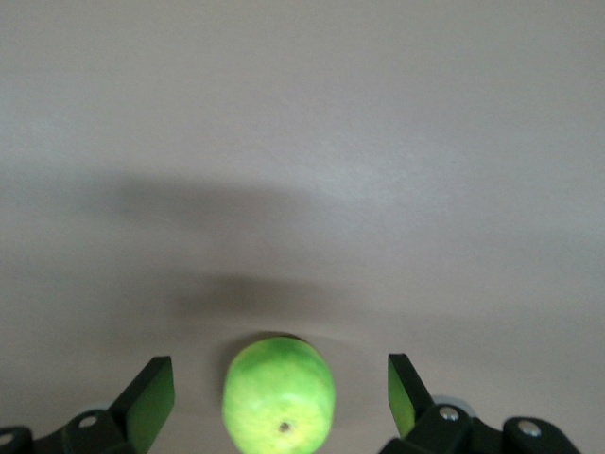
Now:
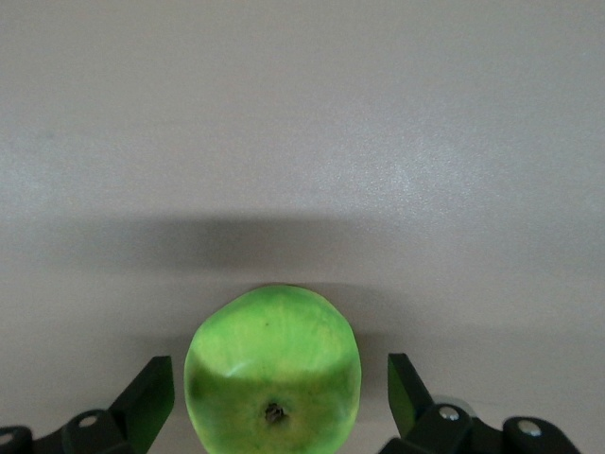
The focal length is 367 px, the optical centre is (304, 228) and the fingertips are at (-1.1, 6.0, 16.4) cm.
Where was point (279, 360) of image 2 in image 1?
[291, 398]
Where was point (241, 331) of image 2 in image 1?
[270, 377]
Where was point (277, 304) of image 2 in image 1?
[291, 361]
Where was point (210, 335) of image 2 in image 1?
[248, 379]
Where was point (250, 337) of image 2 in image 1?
[276, 382]
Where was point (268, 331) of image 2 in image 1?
[286, 380]
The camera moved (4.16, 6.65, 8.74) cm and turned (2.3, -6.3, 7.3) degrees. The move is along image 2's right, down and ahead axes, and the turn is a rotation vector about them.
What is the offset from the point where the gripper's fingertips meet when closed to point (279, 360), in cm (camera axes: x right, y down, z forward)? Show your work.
Match in image 1: (291, 398)
Lens distortion: small
Corrected for the turn = (291, 398) rotated by (-2.3, 6.3, -7.3) degrees = (355, 415)
Disparity in x = 355 − 279 = 76 px
Pixels from centre = 355 − 304 = 51 px
Depth = (focal length × move right − pixels from centre × move ahead) / disparity = (367 × 4.16 − 51 × 8.74) / 76 = (1526.72 − 445.74) / 76 = 1080.98 / 76 = 14.2 cm
Right of the camera = (x − centre x) × depth / focal length = (279 − 304) × 14.2 / 367 = -1.0 cm
Down from the camera = (y − centre y) × depth / focal length = (360 − 228) × 14.2 / 367 = 5.1 cm
Offset = (right, down, depth) − fingertips = (-1.0, 5.1, 14.2) − (-1.1, 6.0, 16.4) = (0.1, -0.9, -2.2) cm
If I closed now, would that point be between the fingertips? maybe
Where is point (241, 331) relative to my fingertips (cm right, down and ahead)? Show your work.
Match in image 1: (270, 377)
Lens distortion: small
Corrected for the turn = (270, 377) rotated by (-2.3, 6.3, -7.3) degrees = (331, 395)
Disparity in x = 331 − 241 = 90 px
Pixels from centre = 331 − 304 = 27 px
Depth = (focal length × move right − pixels from centre × move ahead) / disparity = (367 × 4.16 − 27 × 8.74) / 90 = (1526.72 − 235.98) / 90 = 1290.74 / 90 = 14.3 cm
Right of the camera = (x − centre x) × depth / focal length = (241 − 304) × 14.3 / 367 = -2.5 cm
Down from the camera = (y − centre y) × depth / focal length = (331 − 228) × 14.3 / 367 = 4.0 cm
Offset = (right, down, depth) − fingertips = (-2.5, 4.0, 14.3) − (-1.1, 6.0, 16.4) = (-1.4, -2.0, -2.1) cm
If I closed now, would that point be between the fingertips? no
